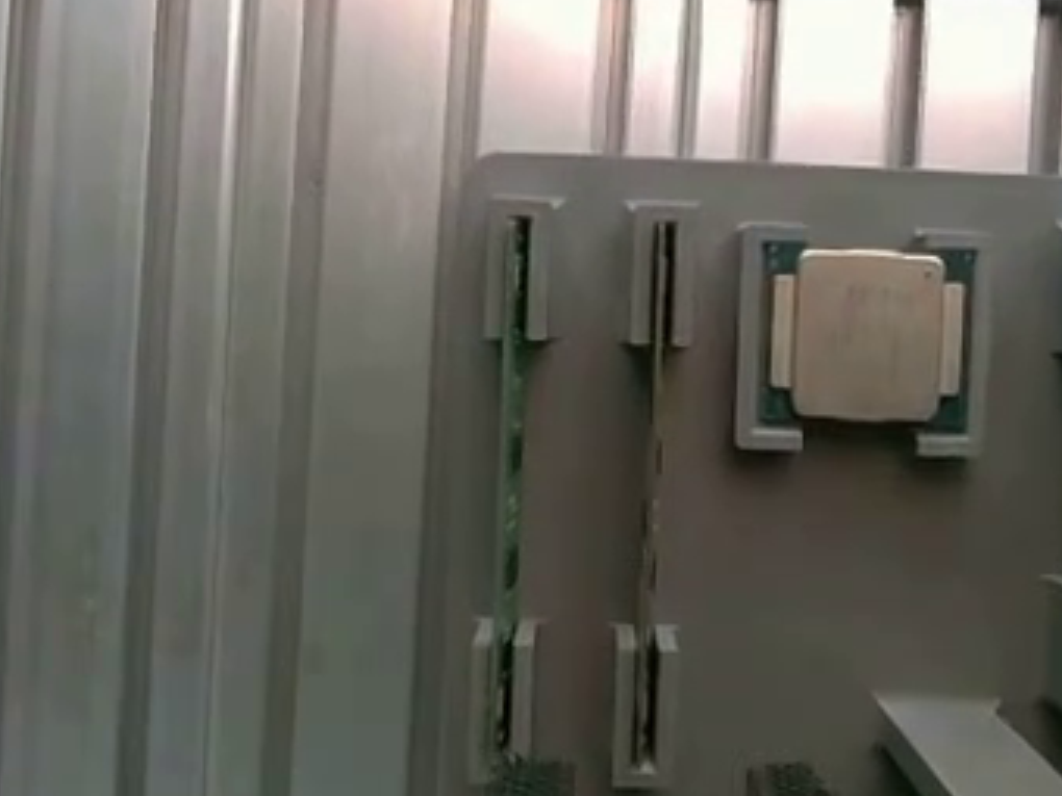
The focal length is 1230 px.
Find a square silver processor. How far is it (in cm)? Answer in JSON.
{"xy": [863, 316], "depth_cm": 31.4}
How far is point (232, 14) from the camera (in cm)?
33.2
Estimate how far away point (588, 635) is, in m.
0.33
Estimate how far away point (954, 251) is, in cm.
31.8
